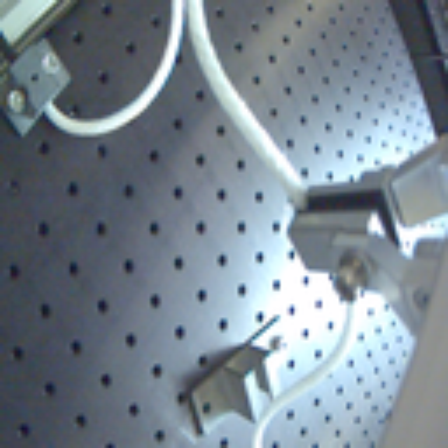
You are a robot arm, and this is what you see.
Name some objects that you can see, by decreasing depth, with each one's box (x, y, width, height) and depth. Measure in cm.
gray metal bracket: [189, 318, 95, 116]; 23.6 cm
gray metal bracket: [0, 38, 70, 98]; 17.6 cm

